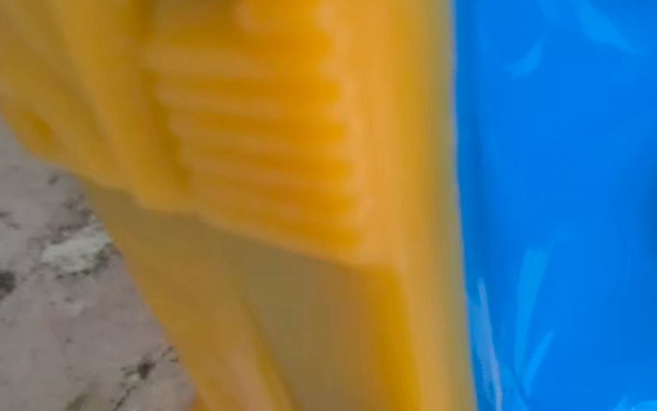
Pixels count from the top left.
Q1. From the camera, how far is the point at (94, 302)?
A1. 0.100 metres

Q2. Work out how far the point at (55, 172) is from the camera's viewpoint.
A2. 0.094 metres

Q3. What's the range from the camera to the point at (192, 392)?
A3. 0.109 metres

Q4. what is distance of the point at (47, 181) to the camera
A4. 0.094 metres

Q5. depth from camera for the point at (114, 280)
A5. 0.100 metres

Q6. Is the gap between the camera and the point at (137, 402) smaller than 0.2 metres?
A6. yes

